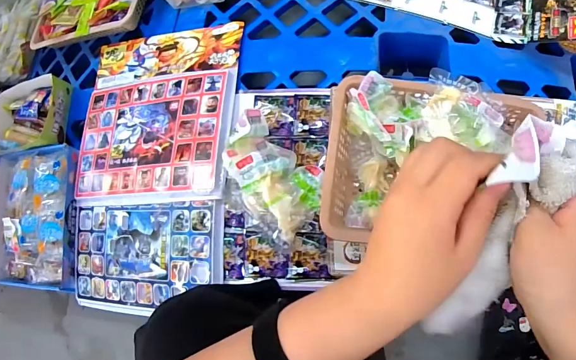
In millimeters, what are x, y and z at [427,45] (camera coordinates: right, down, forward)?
(261, -273, 701)

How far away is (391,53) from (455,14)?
15.4 cm

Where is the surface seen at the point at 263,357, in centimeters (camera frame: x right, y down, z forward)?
(-2.1, 11.0, 22.9)

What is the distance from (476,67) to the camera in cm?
65.4

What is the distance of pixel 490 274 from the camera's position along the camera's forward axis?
221 mm

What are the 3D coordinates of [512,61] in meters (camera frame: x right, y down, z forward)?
(0.420, -0.245, 0.638)

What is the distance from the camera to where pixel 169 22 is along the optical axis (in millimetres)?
765

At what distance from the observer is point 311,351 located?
224mm

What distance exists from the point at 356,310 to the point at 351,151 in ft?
1.374

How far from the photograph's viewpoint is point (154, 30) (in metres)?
0.769

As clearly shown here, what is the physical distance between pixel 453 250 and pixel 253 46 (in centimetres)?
62.8

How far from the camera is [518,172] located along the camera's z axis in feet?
0.608

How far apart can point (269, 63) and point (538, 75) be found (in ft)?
1.700

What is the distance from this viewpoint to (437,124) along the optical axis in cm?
52.1

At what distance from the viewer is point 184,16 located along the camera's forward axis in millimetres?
761

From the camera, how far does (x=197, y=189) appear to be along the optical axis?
651mm
